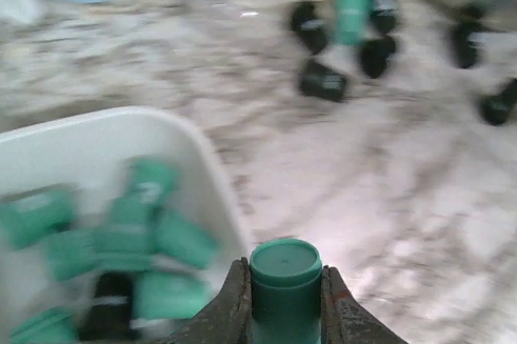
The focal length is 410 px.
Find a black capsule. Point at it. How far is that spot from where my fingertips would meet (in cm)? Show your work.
Where the fingertips would meet: pixel (280, 273), depth ≈ 15.0 cm
Black capsule: pixel (305, 24), depth ≈ 37.3 cm
Forward = object depth - fingertip depth = 37.3 - 15.0 = 22.3 cm
Right of the fingertips ≈ 1.4 cm
Down from the fingertips ≈ -19.9 cm
Total distance = √(forward² + right² + down²) = √(22.3² + 1.4² + (-19.9)²) = 29.9 cm
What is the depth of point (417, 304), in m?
0.32
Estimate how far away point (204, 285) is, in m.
0.27
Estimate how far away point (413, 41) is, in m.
0.43
